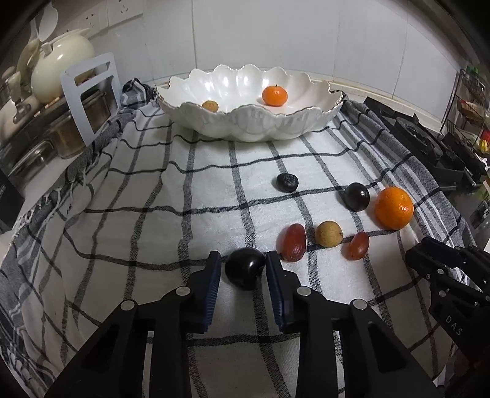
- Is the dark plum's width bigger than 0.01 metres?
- Yes
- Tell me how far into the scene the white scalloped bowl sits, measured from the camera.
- Maybe 0.176 metres.
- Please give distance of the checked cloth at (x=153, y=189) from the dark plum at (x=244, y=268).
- About 0.135 metres, straight-line.
